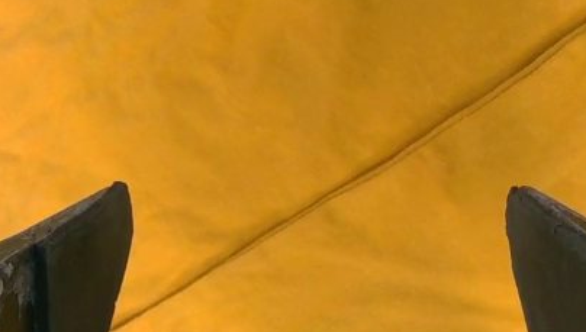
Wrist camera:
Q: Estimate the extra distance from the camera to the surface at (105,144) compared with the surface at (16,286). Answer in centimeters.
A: 15.9 centimetres
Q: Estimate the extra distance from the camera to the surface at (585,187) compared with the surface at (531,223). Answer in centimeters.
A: 6.2 centimetres
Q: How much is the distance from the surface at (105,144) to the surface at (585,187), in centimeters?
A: 18.0 centimetres
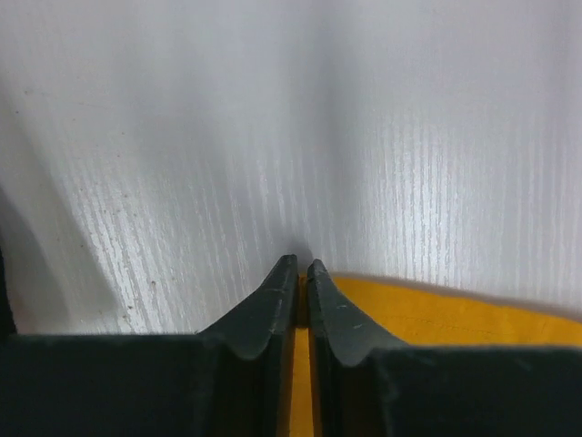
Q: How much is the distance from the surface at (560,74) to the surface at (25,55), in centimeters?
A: 18.2 centimetres
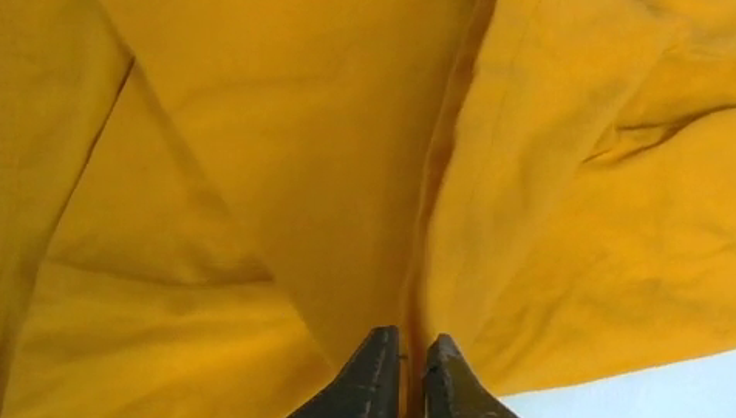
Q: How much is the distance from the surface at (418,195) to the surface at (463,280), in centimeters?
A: 3.2 centimetres
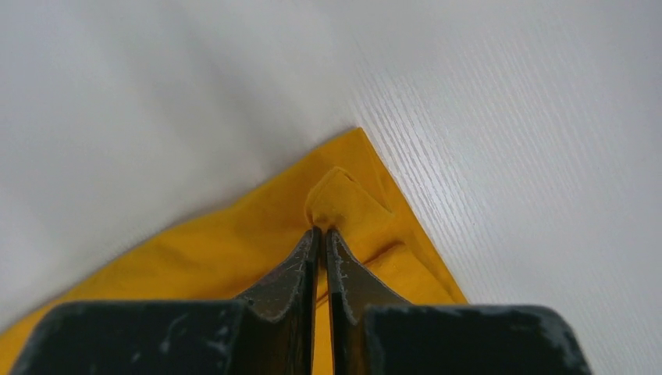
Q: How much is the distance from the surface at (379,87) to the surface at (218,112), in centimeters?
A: 9.0 centimetres
